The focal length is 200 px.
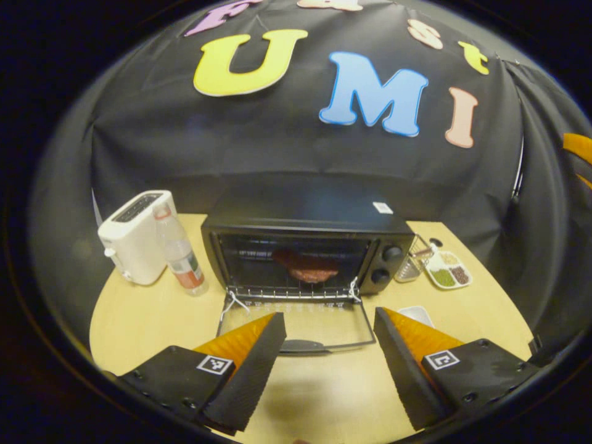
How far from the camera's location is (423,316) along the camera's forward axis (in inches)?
11.22

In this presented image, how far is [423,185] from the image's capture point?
631 millimetres

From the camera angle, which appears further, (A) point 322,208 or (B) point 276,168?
(B) point 276,168

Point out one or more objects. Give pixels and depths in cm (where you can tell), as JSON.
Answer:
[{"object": "white tray", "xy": [415, 314]}, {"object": "black electric oven", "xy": [304, 213], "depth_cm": 32.8}, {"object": "wooden table", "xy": [137, 314]}, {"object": "plastic bottle", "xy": [177, 250], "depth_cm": 30.1}, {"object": "white toaster", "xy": [134, 237]}, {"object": "wire basket", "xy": [412, 265]}]

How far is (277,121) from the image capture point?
1.663ft

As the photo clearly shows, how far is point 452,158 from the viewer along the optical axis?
1.841 ft

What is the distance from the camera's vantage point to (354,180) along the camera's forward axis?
24.37 inches

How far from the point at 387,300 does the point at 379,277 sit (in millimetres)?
102

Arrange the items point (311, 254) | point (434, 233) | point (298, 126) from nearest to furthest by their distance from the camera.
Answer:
point (311, 254) → point (298, 126) → point (434, 233)

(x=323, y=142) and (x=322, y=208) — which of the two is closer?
(x=322, y=208)

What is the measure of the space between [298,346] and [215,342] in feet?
0.776

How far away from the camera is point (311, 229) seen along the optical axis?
284mm

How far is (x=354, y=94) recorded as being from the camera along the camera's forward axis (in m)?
0.465

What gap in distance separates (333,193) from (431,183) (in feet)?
1.616

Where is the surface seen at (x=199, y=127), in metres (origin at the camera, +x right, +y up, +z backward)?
(-0.307, 0.326, -0.489)

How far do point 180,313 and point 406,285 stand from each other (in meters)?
0.517

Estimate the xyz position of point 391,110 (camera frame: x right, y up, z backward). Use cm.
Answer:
(29.4, 41.9, -49.1)

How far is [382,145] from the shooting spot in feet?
1.819
